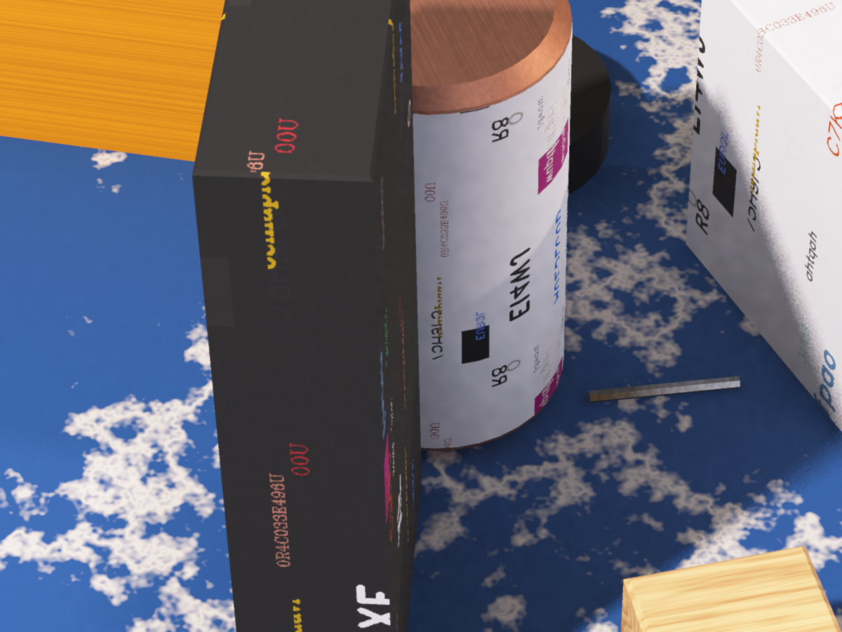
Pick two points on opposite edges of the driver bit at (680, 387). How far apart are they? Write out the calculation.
Actual size ≈ 4.0 cm
Edge pixels: (588, 396), (739, 382)
Size in pixels = √((739 − 588)² + (396 − 382)²) = 152 px
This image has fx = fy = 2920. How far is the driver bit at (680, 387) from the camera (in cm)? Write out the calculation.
Distance from the camera = focal length × actual size / size in pixels = 2920 × 4.0 / 152 = 76.8 cm
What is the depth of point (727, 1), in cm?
72.7
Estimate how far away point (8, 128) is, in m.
0.83
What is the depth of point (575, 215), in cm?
81.0
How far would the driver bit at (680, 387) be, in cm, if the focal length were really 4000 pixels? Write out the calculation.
Distance from the camera = focal length × actual size / size in pixels = 4000 × 4.0 / 152 = 105.3 cm
